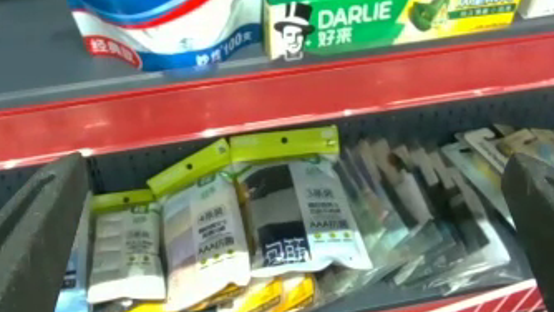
**Question:** Ignore everything else; how wide is the white pack at 125,264? (Unit: mm) No need to be exact.
**Answer:** 82

